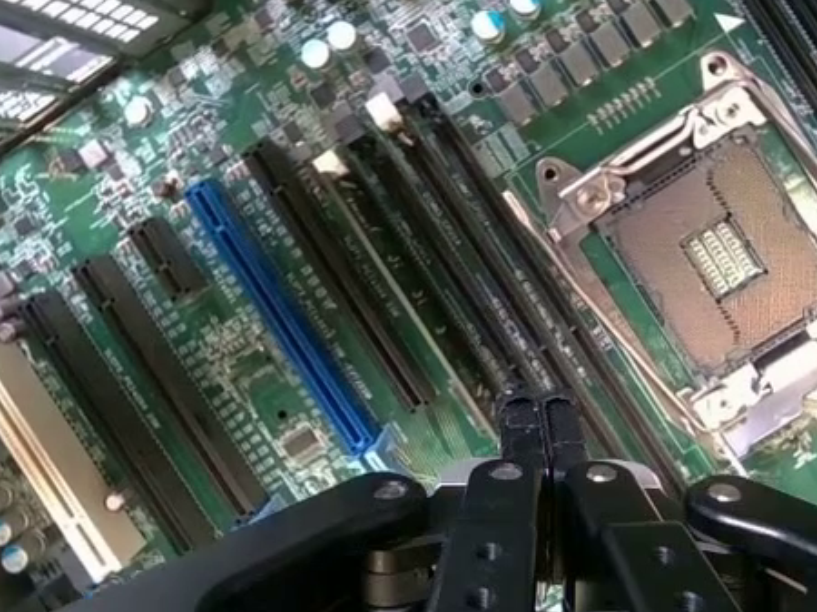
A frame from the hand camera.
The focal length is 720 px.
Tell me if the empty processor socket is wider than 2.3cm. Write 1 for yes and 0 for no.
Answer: 1
